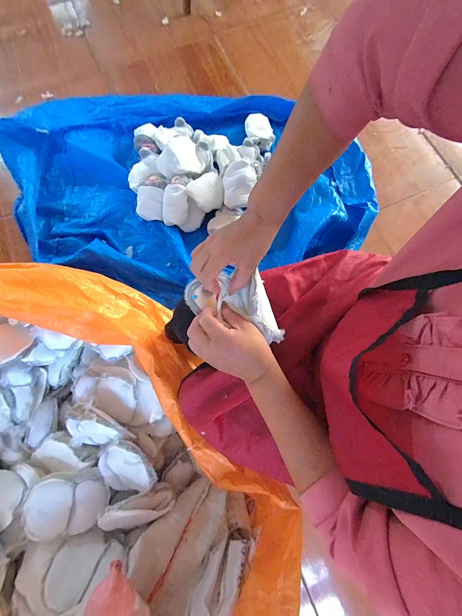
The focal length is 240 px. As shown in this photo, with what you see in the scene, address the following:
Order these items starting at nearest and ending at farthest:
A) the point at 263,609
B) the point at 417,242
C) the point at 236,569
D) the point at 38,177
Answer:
the point at 417,242
the point at 263,609
the point at 236,569
the point at 38,177

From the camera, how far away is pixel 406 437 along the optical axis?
19.8 cm

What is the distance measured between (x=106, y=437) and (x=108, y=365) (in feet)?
0.586

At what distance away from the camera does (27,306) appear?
0.505m

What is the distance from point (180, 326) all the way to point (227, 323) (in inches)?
9.17

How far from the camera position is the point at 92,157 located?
0.979m

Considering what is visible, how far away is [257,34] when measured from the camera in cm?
116.3

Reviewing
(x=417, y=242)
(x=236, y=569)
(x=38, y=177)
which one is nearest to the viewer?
(x=417, y=242)

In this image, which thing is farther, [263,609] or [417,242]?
[263,609]

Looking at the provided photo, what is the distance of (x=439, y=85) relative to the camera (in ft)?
0.608

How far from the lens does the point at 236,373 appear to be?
348 millimetres

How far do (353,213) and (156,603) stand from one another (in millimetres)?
1226

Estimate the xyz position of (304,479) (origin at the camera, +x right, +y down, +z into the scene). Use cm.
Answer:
(9.0, 20.9, 29.5)

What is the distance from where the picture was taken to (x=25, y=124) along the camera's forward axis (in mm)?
929

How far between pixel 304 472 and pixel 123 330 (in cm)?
44.1

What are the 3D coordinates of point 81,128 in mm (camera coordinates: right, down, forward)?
(-618, -740, 996)

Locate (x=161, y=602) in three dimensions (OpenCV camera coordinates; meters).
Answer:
(-0.154, 0.648, 0.531)

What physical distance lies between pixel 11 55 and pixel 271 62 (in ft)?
4.106

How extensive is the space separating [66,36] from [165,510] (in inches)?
79.11

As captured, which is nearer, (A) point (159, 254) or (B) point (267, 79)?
(A) point (159, 254)

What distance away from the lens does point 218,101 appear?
1033mm

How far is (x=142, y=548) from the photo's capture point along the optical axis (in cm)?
54.2

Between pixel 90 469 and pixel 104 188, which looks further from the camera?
pixel 104 188
